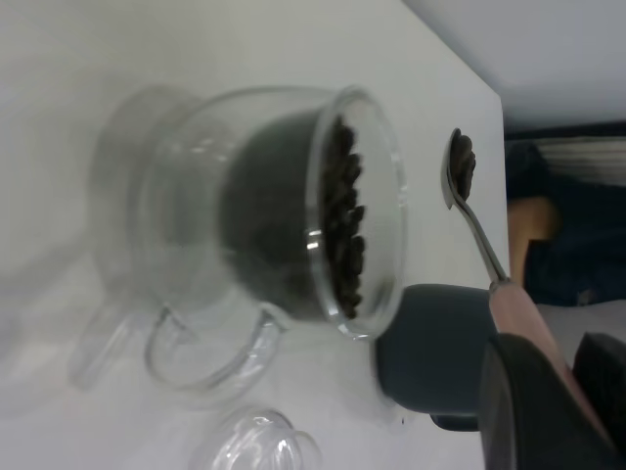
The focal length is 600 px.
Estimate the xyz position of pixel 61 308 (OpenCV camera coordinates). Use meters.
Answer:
(-0.082, 0.021, 0.193)

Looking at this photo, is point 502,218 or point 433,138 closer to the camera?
point 433,138

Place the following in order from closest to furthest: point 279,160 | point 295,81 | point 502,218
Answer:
point 279,160, point 295,81, point 502,218

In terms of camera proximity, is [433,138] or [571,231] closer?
[433,138]

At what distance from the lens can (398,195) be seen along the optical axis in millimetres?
258

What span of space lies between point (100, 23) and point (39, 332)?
0.352 ft

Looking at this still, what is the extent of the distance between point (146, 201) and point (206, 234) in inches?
1.37

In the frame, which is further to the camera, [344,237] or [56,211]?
[344,237]

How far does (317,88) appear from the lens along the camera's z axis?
1.184 feet

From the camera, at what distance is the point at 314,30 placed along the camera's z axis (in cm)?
36.1

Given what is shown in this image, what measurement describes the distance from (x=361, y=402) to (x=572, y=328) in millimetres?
1200

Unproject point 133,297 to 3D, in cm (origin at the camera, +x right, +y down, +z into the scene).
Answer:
(-6.8, 2.0, 22.0)

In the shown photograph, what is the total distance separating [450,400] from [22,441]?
28.2 cm

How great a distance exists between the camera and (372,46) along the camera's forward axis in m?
0.446

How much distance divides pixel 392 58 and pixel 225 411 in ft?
1.076

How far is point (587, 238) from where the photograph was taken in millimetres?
1167

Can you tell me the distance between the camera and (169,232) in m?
0.233

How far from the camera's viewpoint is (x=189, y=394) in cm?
24.7

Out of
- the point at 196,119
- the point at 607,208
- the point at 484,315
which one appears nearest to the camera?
the point at 196,119

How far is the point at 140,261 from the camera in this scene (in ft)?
0.729

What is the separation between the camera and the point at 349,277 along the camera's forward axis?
22.3 centimetres

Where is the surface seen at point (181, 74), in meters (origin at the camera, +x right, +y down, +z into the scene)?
(-0.057, -0.069, 0.249)

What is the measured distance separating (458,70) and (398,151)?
0.809 ft
